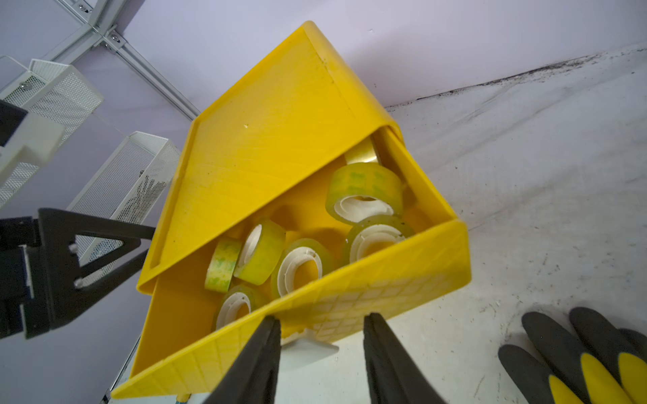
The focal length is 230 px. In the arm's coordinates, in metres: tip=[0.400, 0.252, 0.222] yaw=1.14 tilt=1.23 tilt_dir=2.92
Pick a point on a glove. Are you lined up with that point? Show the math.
Glove: pixel (576, 380)
Going straight down, the gripper lands at: (334, 332)
Offset right in the picture: about 0.107 m
Offset up in the picture: about -0.010 m
Picture right, in the arm's axes = (cos(yaw), sin(yaw)) = (cos(1.14), sin(1.14)) = (0.418, 0.909)
Picture up, in the arm's axes = (-sin(yaw), cos(yaw)) = (-0.909, 0.418)
Move = offset right * picture right + offset up * picture up = 0.107 * (0.418, 0.909) + (-0.010) * (-0.909, 0.418) = (0.054, 0.093) m
Goal = tip + move = (0.400, 0.252) + (0.054, 0.093) = (0.454, 0.345) m
Distance to move = sqrt(0.054^2 + 0.093^2) = 0.108 m
Lined up (within 0.02 m)? 0.108 >= 0.02, so no
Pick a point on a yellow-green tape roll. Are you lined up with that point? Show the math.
Yellow-green tape roll: pixel (365, 191)
Going straight down, the gripper lands at: (334, 332)
Offset right in the picture: about 0.028 m
Offset up in the picture: about 0.057 m
Picture right, in the arm's axes = (cos(yaw), sin(yaw)) = (cos(1.14), sin(1.14)) = (0.418, 0.909)
Picture up, in the arm's axes = (-sin(yaw), cos(yaw)) = (-0.909, 0.418)
Move = offset right * picture right + offset up * picture up = 0.028 * (0.418, 0.909) + 0.057 * (-0.909, 0.418) = (-0.040, 0.049) m
Goal = tip + move = (0.400, 0.252) + (-0.040, 0.049) = (0.360, 0.301) m
Distance to move = sqrt((-0.040)^2 + 0.049^2) = 0.063 m
Lined up (within 0.02 m)? 0.063 >= 0.02, so no
